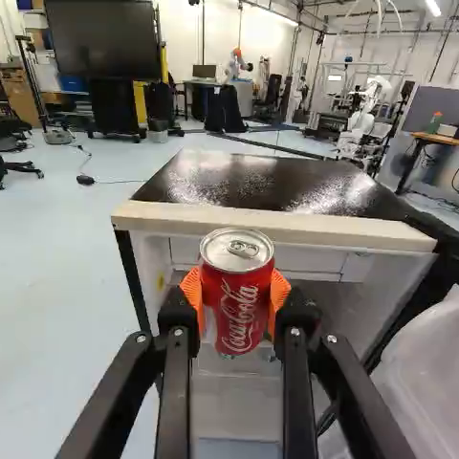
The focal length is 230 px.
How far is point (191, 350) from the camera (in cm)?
12.6
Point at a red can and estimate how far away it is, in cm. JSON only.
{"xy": [237, 296], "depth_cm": 17.0}
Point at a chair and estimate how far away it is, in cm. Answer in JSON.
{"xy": [0, 135], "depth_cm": 185.2}
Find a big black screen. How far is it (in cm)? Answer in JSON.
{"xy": [104, 43], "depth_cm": 296.1}
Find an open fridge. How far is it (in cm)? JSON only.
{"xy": [288, 228], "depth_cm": 30.3}
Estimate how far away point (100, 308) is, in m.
1.098
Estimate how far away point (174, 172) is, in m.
0.455
